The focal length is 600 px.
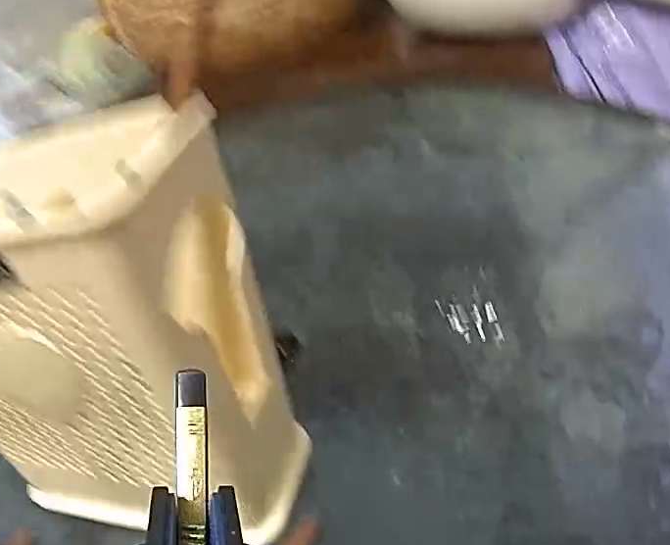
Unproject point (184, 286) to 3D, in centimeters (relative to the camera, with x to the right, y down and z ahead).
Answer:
(-4.1, 0.4, 16.1)

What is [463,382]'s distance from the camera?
0.271 meters

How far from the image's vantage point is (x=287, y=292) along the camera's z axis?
357mm

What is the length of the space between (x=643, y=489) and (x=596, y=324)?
96mm

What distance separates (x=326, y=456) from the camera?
25.1 centimetres

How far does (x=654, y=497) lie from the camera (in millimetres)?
202

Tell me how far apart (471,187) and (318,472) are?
0.242 meters

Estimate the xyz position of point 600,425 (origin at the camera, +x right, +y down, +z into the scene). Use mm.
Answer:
(117, 60, 235)

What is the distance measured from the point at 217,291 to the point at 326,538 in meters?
0.108

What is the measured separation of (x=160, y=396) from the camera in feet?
0.538

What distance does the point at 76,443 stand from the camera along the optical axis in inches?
7.65

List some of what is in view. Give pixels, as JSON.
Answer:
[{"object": "gold band", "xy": [191, 442]}]

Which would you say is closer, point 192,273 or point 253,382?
point 192,273

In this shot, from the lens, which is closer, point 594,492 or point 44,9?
point 594,492

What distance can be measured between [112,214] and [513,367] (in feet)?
0.669

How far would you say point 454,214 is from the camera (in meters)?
0.390

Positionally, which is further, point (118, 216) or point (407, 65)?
point (407, 65)

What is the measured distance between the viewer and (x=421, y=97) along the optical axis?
0.577 m
